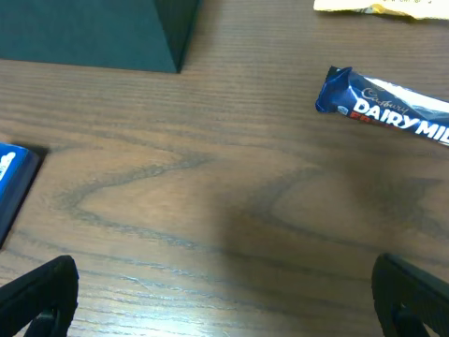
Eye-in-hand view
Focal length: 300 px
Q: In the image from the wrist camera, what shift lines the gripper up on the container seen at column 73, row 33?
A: left by 11.0 cm, up by 6.9 cm
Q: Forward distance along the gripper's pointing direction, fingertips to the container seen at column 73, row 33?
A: roughly 17.2 cm
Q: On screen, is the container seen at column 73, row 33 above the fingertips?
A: yes
